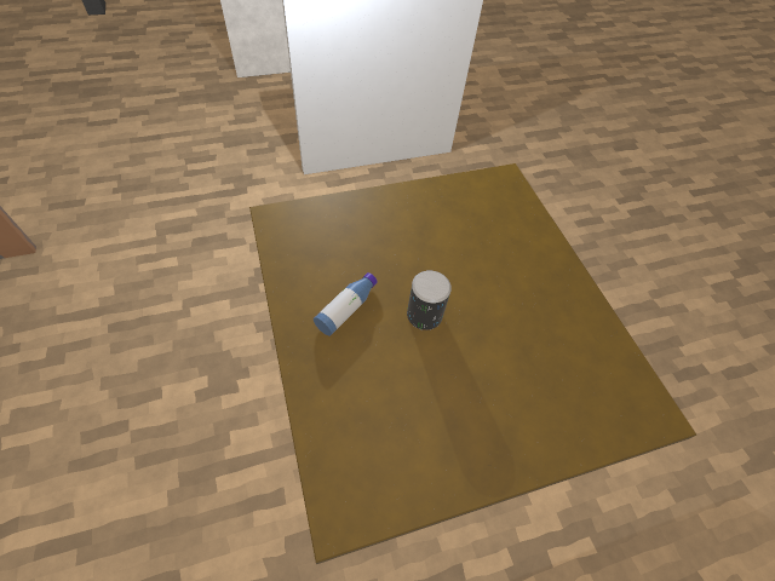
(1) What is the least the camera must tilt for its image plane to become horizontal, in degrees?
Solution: 35
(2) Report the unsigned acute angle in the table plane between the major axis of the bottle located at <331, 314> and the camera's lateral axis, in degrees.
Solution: 52
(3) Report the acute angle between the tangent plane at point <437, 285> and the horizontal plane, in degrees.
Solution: 0
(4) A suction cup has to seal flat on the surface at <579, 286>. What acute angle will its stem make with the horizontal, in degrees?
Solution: 90
